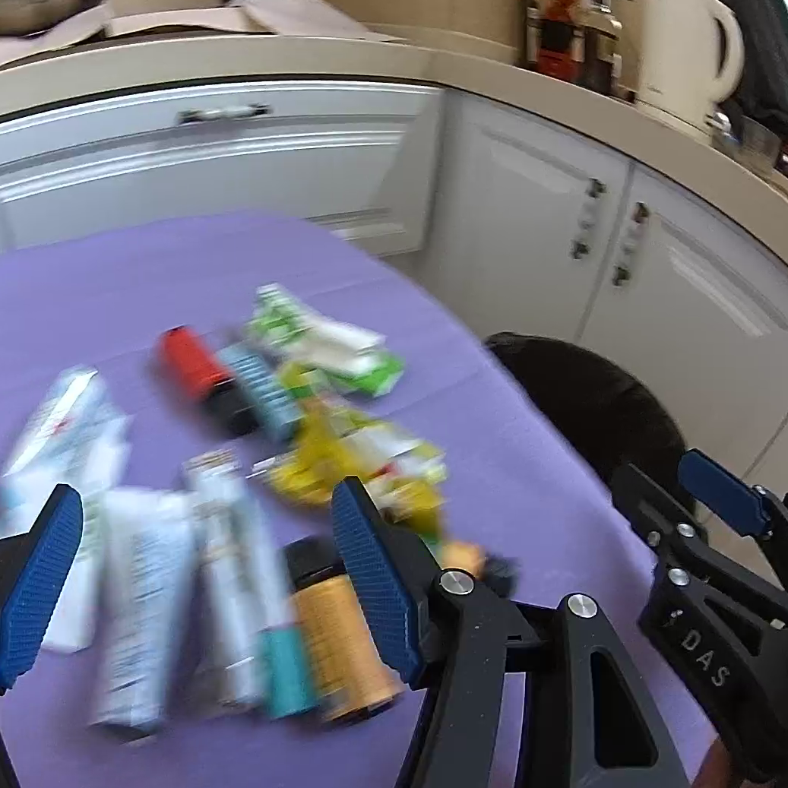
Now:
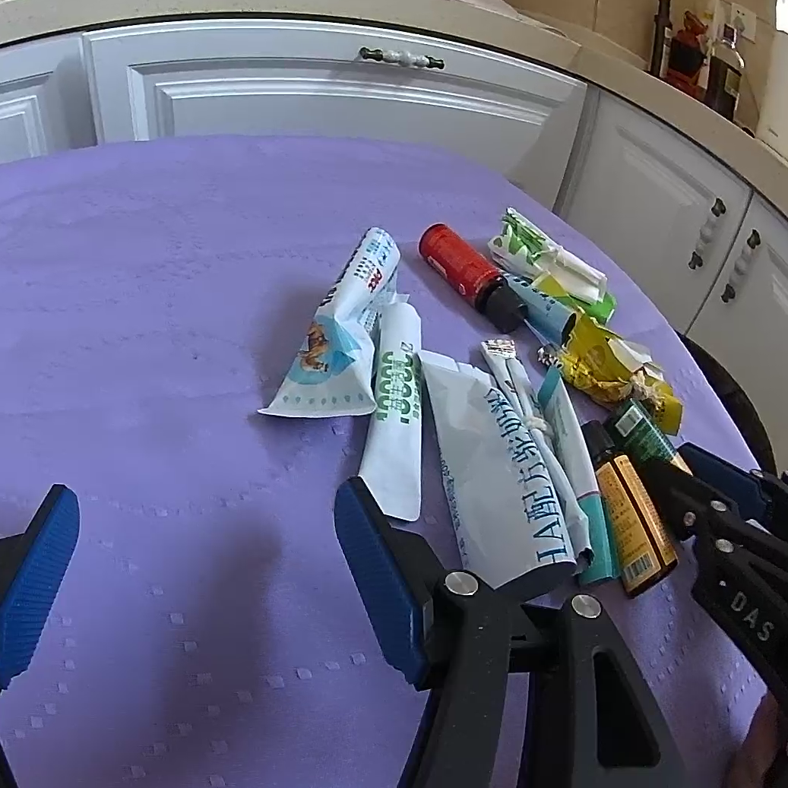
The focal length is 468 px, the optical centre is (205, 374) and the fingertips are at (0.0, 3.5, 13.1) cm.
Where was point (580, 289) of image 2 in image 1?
[343, 363]
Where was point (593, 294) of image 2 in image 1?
[362, 365]
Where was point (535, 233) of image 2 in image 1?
[290, 311]
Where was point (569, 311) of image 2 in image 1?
[293, 411]
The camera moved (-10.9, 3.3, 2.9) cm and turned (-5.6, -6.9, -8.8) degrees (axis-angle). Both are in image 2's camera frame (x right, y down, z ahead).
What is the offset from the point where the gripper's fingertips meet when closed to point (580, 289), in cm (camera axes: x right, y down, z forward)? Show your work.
Same point in image 1: (343, 363)
Lens distortion: too large to triangulate
Estimated depth ≈ 19.5 cm
Right of the camera ≈ 20.9 cm
Down from the camera ≈ -4.8 cm
Offset = (right, down, depth) − fingertips = (20.9, -4.8, 19.5) − (0.0, 3.5, 13.1) = (20.9, -8.3, 6.4) cm
Between the fingers? no
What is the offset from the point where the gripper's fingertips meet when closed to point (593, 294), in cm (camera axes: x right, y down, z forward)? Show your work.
Same point in image 1: (362, 365)
Lens distortion: too large to triangulate
Estimated depth ≈ 19.1 cm
Right of the camera ≈ 21.7 cm
Down from the camera ≈ -4.5 cm
Offset = (right, down, depth) − fingertips = (21.7, -4.5, 19.1) − (0.0, 3.5, 13.1) = (21.7, -8.0, 6.0) cm
Between the fingers? no
